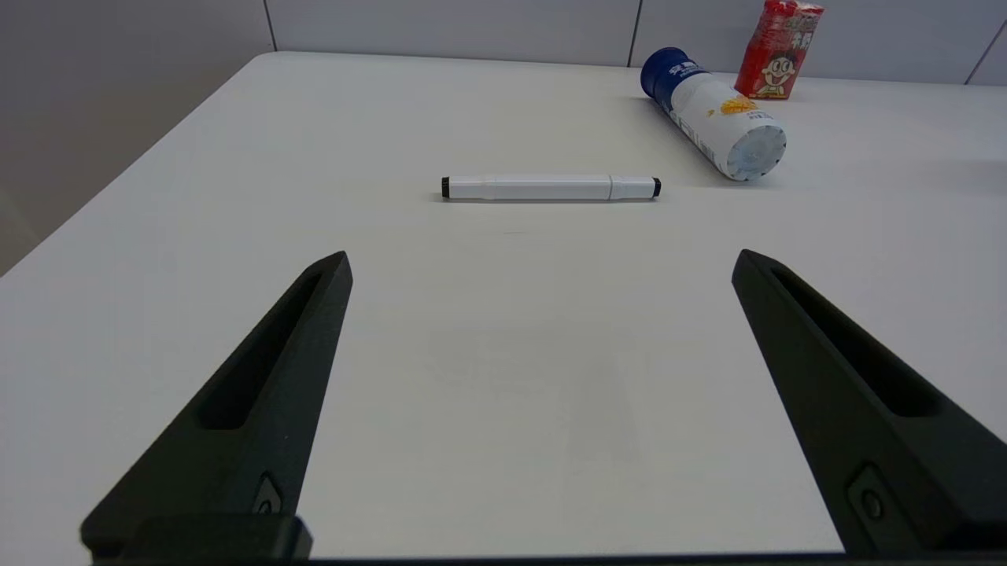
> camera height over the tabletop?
The camera is at 179 millimetres.
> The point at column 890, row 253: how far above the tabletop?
Its height is 0 millimetres.
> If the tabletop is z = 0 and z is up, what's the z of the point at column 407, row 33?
Its height is 25 millimetres.
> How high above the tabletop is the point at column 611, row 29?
Its height is 39 millimetres.
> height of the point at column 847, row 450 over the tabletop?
It's 109 millimetres up.
